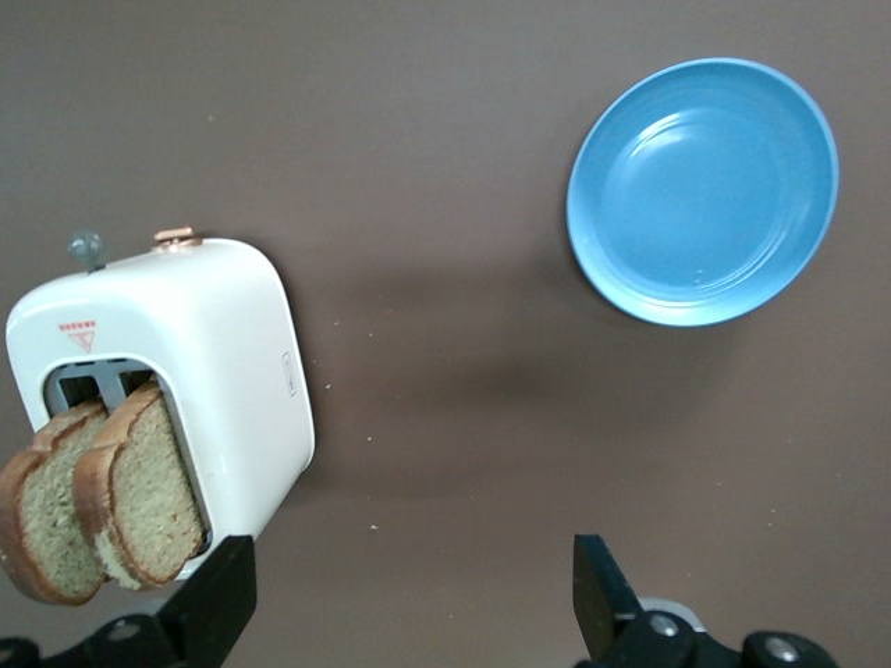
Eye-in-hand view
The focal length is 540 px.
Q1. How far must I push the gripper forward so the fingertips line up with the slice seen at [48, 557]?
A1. Around 0.132 m to go.

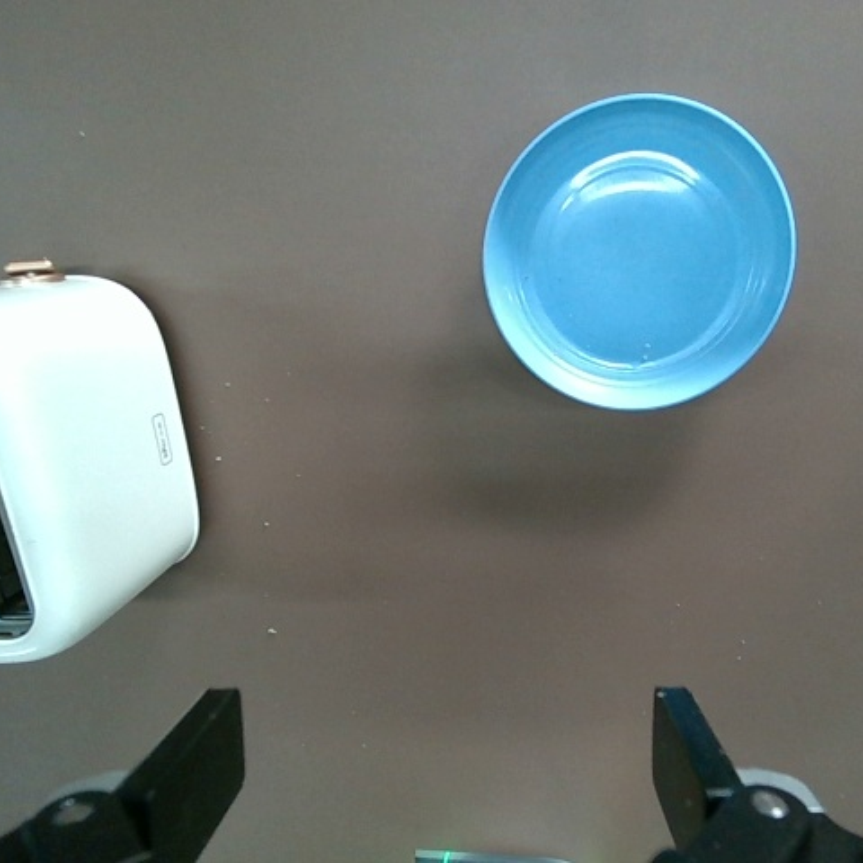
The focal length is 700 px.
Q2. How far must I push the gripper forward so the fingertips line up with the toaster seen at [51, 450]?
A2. Around 0.239 m to go.

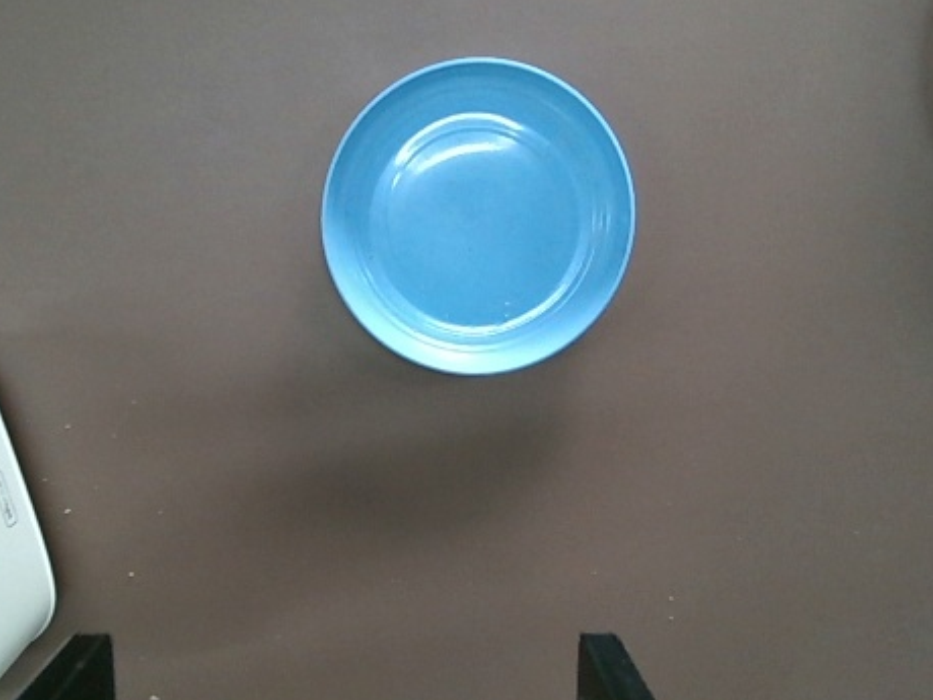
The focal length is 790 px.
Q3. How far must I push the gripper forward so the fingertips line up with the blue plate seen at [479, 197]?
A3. Around 0.362 m to go.

